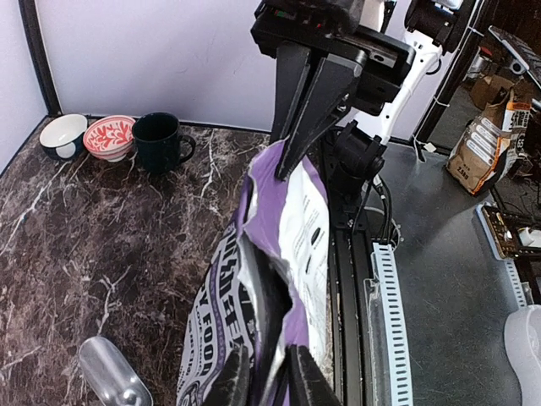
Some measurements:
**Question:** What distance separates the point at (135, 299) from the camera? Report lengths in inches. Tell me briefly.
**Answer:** Along the camera's viewing axis, the point at (135, 299) is 14.9 inches out.

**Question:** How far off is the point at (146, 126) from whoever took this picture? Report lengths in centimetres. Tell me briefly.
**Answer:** The estimated depth of the point at (146, 126) from the camera is 50.6 centimetres.

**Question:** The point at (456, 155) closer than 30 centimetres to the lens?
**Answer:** nope

